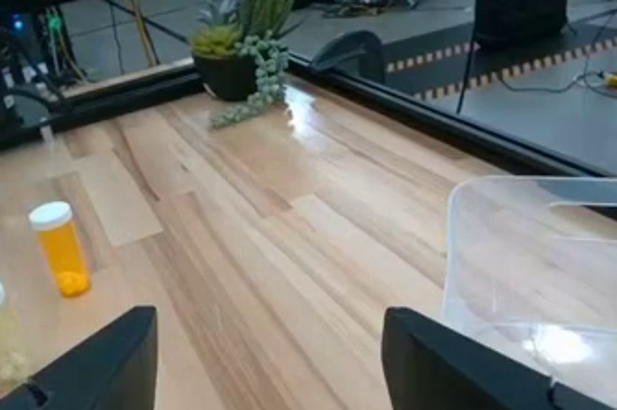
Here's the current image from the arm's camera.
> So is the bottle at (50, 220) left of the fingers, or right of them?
left
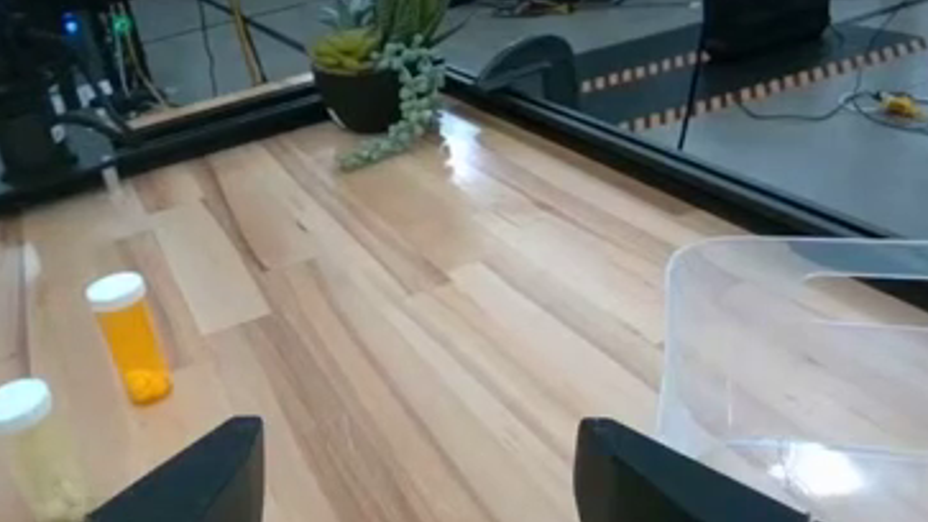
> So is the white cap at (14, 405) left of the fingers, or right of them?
left
